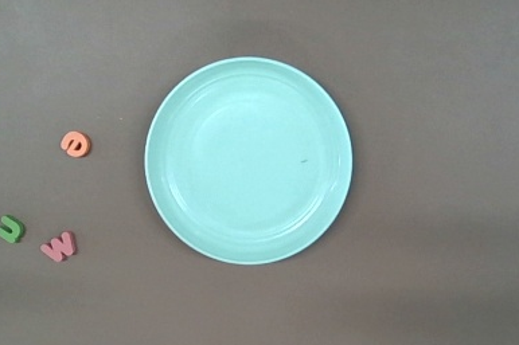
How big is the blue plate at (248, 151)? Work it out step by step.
True span ≈ 19.7 cm
Edge pixels: (145, 161), (351, 161)
Span in the image = 351 − 145 = 206 px
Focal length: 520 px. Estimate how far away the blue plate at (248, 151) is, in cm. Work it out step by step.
Depth = focal length × true span / span in the image = 520 × 19.7 / 206 = 49.7 cm
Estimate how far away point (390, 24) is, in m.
0.486
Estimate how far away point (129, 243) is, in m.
0.550
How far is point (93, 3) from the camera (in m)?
0.496
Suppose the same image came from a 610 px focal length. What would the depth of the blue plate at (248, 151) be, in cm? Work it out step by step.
Depth = focal length × true span / span in the image = 610 × 19.7 / 206 = 58.3 cm
